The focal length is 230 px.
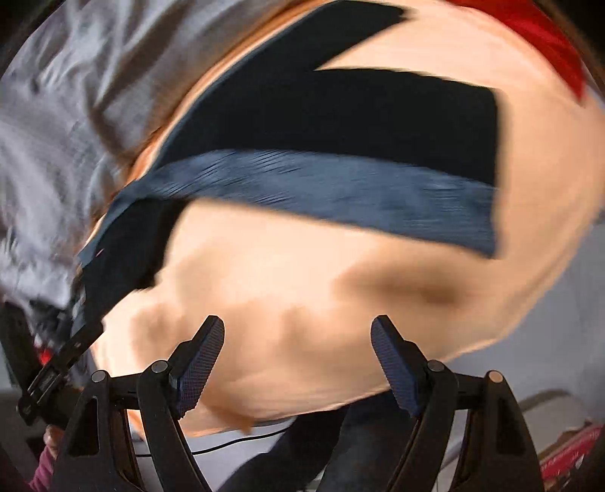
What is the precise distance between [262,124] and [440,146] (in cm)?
16.7

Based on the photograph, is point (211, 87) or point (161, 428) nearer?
point (161, 428)

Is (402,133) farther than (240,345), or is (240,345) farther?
(240,345)

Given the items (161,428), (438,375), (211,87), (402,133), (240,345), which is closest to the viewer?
(161,428)

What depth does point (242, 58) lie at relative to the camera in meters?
0.243

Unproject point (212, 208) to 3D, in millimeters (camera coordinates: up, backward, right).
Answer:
(49, -231, -91)

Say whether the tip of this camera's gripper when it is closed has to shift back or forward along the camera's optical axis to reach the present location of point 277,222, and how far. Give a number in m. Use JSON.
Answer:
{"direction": "forward", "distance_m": 0.064}

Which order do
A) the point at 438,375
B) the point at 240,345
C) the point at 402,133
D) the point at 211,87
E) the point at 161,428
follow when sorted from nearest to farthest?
the point at 161,428, the point at 438,375, the point at 402,133, the point at 240,345, the point at 211,87

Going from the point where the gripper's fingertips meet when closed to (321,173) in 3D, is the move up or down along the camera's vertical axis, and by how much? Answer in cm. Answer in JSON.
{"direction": "up", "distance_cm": 9.7}

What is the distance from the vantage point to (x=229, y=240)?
21.4cm

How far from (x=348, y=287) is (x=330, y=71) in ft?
0.691

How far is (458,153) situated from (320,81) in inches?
5.79

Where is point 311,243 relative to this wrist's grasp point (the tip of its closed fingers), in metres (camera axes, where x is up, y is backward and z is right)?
(0.046, -0.046, 0.009)

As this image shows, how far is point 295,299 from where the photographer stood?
6.99 inches

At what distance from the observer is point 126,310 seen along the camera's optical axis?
29.9 centimetres

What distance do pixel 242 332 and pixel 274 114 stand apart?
0.695ft

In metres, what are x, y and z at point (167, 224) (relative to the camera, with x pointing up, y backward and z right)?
(0.041, -0.269, -0.172)

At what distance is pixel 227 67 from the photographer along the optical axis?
0.270 meters

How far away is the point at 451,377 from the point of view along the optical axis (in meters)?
0.063

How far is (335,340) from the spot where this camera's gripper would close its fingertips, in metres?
0.048

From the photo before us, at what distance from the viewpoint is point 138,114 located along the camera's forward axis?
0.904 feet

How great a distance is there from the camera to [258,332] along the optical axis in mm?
189

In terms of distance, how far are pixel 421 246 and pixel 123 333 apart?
0.437 m

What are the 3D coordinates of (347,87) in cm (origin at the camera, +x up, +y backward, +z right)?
(15.5, -17.0, 4.5)

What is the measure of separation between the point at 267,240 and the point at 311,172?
0.067 m

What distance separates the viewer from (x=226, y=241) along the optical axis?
21.6cm

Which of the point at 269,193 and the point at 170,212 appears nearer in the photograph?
the point at 269,193
